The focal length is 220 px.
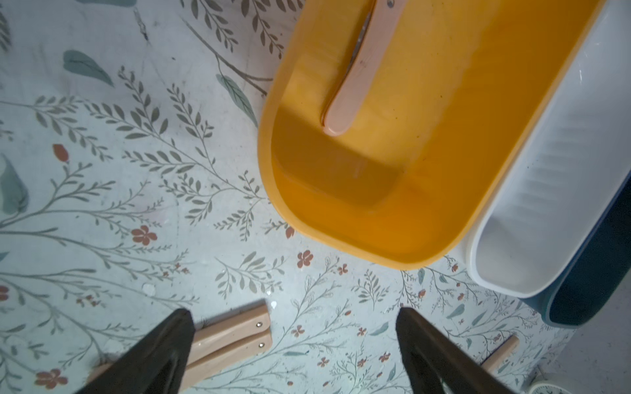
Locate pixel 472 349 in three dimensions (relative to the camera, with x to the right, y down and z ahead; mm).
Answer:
(268, 223, 341)

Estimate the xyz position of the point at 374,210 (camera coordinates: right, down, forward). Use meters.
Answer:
(0.068, 0.013, 0.203)

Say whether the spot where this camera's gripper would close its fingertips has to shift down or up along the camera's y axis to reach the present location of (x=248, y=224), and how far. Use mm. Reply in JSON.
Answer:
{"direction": "up", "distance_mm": 29}

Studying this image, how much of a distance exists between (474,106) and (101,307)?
316 mm

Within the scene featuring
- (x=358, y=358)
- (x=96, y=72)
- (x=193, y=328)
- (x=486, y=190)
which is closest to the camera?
(x=193, y=328)

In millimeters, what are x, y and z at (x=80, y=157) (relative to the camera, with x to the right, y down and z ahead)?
(-131, -22, 132)

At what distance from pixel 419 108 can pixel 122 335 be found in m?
0.294

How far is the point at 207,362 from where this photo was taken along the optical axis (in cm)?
19.2

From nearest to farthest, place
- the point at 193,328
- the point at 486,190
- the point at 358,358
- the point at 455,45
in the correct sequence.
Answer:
the point at 193,328 < the point at 486,190 < the point at 455,45 < the point at 358,358

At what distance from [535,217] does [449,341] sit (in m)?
0.289

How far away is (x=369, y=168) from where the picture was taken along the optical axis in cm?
19.0

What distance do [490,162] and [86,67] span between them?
256mm

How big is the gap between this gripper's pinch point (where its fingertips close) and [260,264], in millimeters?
102

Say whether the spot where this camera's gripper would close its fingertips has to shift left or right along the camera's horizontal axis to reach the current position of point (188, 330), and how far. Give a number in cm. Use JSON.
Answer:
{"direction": "left", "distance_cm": 4.7}

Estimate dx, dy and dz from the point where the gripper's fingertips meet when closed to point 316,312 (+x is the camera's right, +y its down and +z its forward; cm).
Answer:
(1.7, 6.2, 13.2)

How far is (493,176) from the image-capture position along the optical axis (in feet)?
0.490

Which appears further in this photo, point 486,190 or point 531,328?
point 531,328

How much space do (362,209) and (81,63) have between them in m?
0.208

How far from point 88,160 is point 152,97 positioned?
5.3cm

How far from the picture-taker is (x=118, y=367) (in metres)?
0.065

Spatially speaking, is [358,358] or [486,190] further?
[358,358]

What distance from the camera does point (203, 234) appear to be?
16.8cm

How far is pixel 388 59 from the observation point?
16.6cm

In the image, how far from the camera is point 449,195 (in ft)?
0.555

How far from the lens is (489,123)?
16.1 centimetres

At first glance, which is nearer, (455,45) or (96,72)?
(96,72)

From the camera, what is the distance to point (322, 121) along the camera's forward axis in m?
0.163
